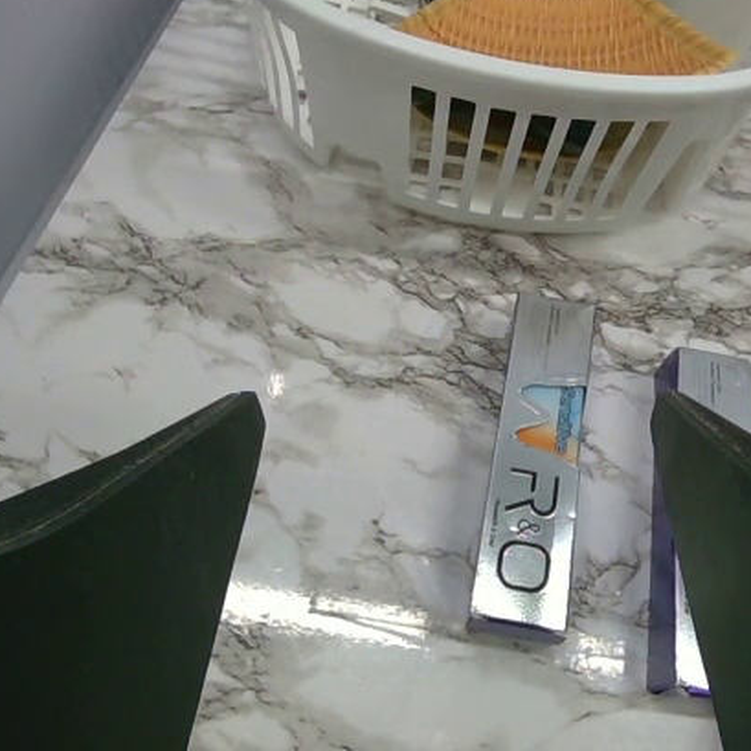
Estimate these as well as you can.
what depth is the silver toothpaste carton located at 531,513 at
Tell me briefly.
361 mm.
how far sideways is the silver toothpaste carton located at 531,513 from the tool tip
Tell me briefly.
32 mm right, approximately.
